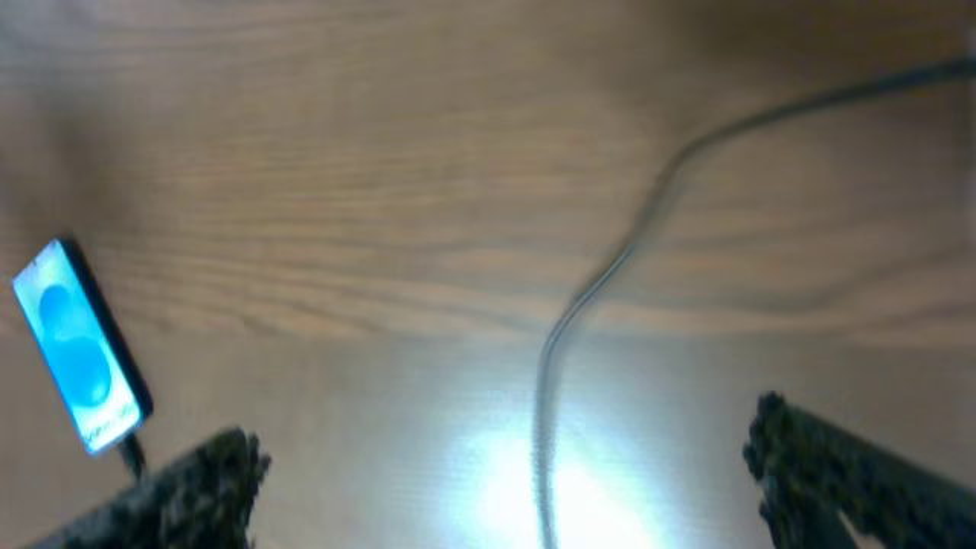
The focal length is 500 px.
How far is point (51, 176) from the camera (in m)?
0.386
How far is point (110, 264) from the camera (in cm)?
37.2
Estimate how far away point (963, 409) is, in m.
0.216
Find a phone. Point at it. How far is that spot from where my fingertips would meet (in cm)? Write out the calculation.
Where the fingertips would meet: pixel (482, 454), depth: about 9.5 cm
Phone: pixel (86, 353), depth: about 37.2 cm
Forward = object depth - fingertip depth = 37.2 - 9.5 = 27.7 cm
Right of the fingertips: about -30.2 cm
Down from the fingertips: about 2.7 cm
Distance = sqrt(forward^2 + right^2 + down^2) = sqrt(27.7^2 + (-30.2)^2 + 2.7^2) = 41.1 cm
